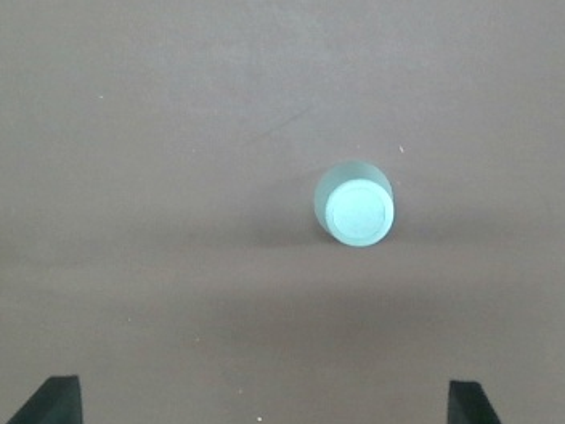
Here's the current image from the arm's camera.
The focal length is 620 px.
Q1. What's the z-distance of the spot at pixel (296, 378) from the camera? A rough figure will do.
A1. 24 inches

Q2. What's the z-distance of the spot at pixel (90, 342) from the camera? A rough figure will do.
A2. 24 inches

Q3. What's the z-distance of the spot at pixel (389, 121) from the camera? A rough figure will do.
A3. 23 inches

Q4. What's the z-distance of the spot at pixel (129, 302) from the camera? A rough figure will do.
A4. 24 inches

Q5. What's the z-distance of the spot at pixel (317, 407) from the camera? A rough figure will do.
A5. 24 inches

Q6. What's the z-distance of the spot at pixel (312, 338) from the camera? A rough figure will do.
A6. 24 inches

